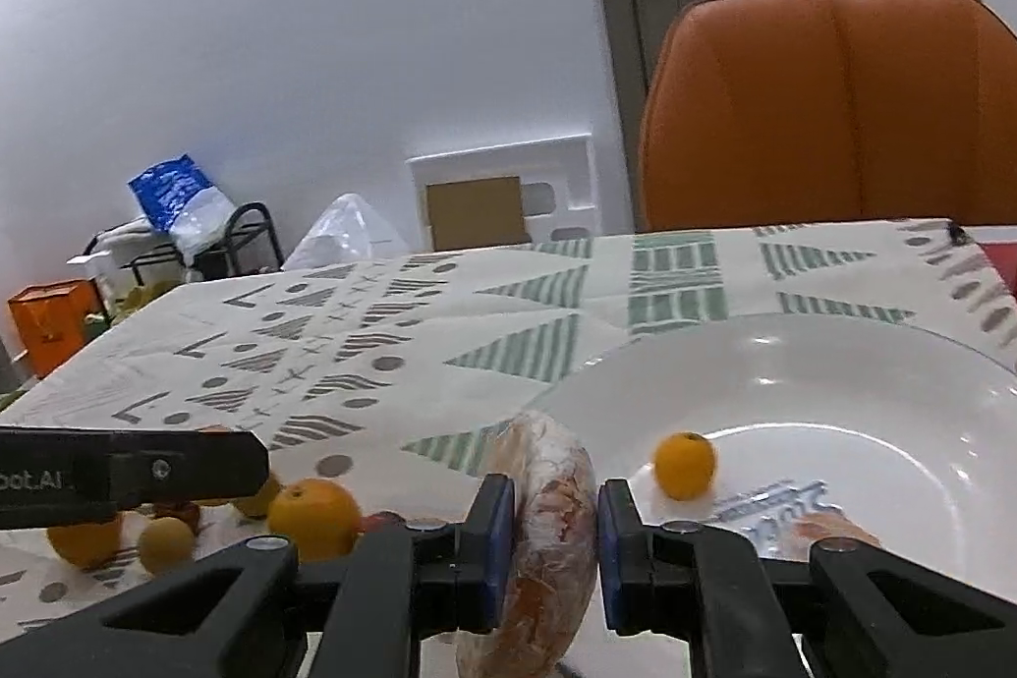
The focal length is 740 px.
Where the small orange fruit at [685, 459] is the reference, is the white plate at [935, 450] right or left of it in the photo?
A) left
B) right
B)
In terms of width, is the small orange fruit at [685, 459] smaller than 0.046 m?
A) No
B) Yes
B)
